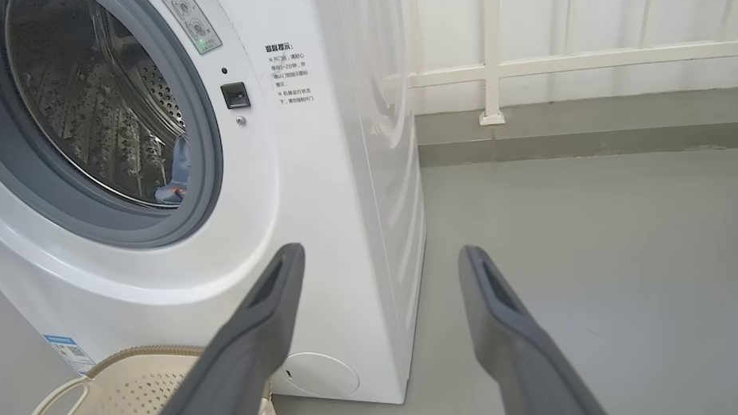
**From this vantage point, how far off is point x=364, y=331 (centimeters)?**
46.2 cm

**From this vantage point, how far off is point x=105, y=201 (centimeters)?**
52.8 cm

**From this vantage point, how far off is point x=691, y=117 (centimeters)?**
97.7 cm

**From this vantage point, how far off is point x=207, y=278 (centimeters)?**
48.3 cm

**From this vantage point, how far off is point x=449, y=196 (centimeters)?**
97.8 cm

